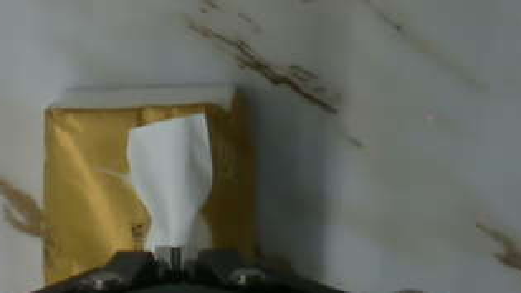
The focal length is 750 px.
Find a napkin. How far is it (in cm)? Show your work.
Location: (171, 174)
Endpoints: (132, 185), (212, 178)
Size in pixels = √((212 − 132)² + (185 − 178)²) = 80 px
True size ≈ 3.4 cm
Depth = focal length × true size / size in pixels = 750 × 3.4 / 80 = 31.9 cm
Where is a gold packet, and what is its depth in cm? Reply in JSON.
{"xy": [90, 182], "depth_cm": 32.4}
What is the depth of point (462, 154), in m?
0.375
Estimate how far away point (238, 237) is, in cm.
33.3
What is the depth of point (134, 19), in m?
0.372
